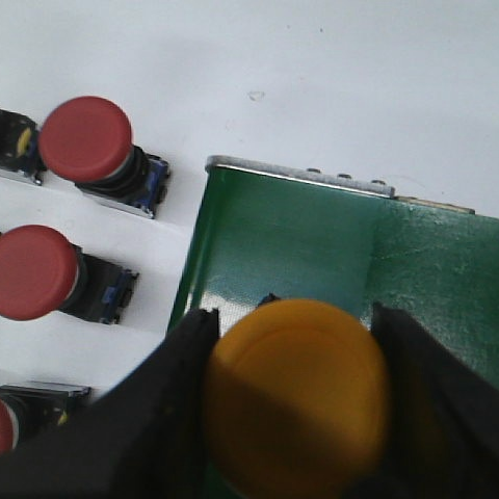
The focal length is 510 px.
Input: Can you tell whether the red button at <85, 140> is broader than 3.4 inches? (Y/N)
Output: N.
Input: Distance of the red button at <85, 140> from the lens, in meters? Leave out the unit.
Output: 0.211
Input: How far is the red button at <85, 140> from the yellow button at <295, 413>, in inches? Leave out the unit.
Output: 6.3
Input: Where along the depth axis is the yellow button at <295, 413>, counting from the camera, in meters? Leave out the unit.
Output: 0.098
